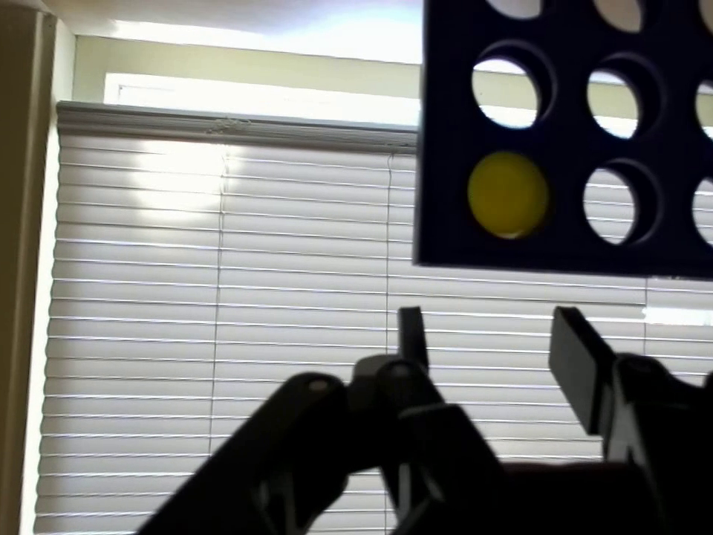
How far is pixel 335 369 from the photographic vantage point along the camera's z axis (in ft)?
2.065

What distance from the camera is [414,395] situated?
4.39 inches

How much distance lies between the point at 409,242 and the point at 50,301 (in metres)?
0.399

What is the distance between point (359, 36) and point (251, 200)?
0.214 metres

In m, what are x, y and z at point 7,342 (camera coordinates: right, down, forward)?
(-0.356, 0.078, 0.584)

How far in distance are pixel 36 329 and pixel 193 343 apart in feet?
0.511

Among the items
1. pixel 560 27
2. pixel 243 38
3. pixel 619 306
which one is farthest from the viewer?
pixel 619 306

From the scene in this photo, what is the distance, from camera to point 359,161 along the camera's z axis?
2.090 feet

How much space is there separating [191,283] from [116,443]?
19.2cm

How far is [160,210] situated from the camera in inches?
24.57

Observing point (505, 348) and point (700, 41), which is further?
point (505, 348)

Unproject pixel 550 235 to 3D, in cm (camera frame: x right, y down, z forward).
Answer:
(5.6, -0.9, 15.5)

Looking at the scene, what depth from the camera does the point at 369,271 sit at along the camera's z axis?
635mm

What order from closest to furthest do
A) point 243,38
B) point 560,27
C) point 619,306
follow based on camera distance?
point 560,27
point 243,38
point 619,306

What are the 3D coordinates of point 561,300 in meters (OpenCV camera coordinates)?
(0.249, 0.040, 0.645)

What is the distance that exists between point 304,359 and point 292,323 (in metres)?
0.043

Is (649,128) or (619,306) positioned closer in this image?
(649,128)

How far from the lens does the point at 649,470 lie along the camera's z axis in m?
0.082

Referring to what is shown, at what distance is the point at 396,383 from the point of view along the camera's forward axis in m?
0.118

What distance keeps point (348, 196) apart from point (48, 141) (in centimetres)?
32.4

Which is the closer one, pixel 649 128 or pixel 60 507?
pixel 649 128

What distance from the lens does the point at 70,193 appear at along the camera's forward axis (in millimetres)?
619

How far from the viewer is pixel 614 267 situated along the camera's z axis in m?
0.157
